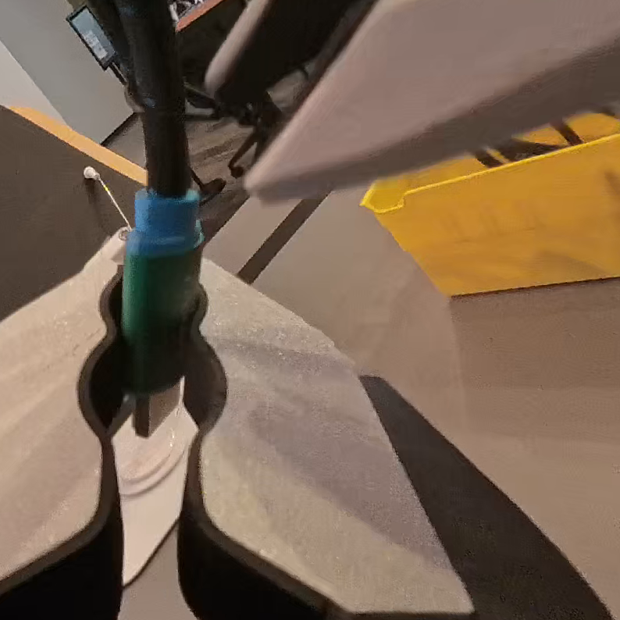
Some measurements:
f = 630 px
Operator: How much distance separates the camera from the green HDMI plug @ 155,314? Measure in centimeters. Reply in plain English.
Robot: The distance from the camera to the green HDMI plug @ 155,314 is 9.8 cm.
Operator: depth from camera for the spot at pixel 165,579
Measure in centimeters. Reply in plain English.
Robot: Along the camera's viewing axis, the spot at pixel 165,579 is 42.9 cm out.
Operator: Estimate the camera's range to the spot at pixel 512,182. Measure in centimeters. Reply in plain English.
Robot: The depth of the spot at pixel 512,182 is 40.3 cm.
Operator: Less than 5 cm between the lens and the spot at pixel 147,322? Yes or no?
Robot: No.
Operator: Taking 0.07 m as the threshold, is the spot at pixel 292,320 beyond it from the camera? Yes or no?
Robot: Yes.
